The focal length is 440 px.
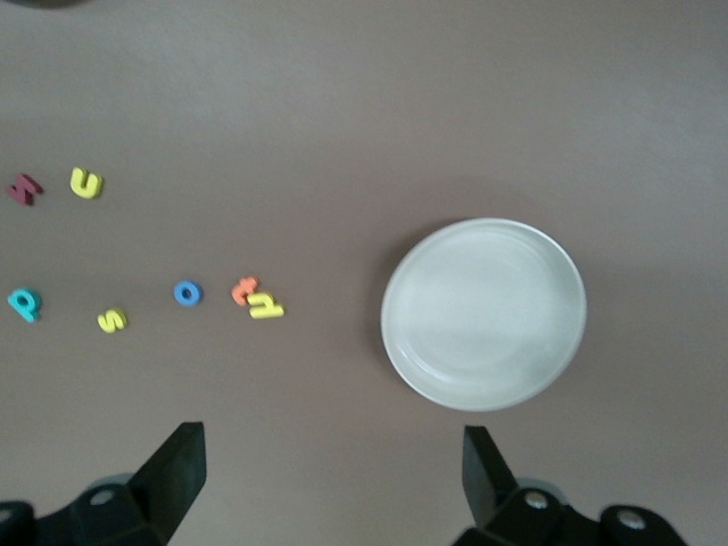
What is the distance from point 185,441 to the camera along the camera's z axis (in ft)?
0.44

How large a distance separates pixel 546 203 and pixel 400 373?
0.720 feet

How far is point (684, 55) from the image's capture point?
0.39 meters

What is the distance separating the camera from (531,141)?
0.41 metres

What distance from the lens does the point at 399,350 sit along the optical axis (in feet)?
1.48

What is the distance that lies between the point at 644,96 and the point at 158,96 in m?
0.45

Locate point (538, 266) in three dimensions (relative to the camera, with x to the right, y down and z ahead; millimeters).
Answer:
(167, -8, 428)

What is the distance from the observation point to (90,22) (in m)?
0.39

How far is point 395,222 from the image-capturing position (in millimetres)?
429

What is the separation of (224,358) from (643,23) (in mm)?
509

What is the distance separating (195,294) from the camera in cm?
44.3

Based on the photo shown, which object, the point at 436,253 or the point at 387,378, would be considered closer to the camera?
the point at 436,253

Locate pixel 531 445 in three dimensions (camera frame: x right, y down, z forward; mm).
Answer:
(186, 192, 493)

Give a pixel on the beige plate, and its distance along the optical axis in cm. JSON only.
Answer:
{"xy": [482, 313], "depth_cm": 44.7}

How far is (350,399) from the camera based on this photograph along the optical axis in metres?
0.48

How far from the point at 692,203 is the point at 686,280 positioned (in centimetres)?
7.8

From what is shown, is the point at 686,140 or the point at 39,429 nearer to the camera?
the point at 686,140

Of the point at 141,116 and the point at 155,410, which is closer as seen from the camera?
the point at 141,116
